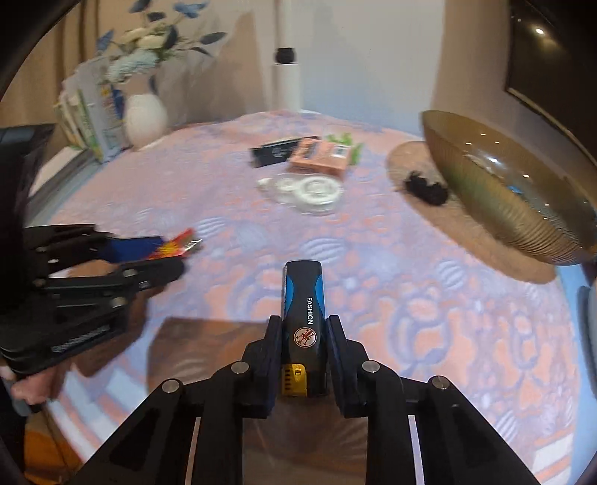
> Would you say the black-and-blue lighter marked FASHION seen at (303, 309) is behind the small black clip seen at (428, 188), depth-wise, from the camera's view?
no
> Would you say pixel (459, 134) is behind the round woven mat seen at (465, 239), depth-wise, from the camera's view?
yes
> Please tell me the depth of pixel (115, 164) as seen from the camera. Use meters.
around 0.319 m
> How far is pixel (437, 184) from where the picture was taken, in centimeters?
around 18.7 cm
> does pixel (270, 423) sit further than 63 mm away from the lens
yes
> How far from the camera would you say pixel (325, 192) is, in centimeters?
around 18.3 cm
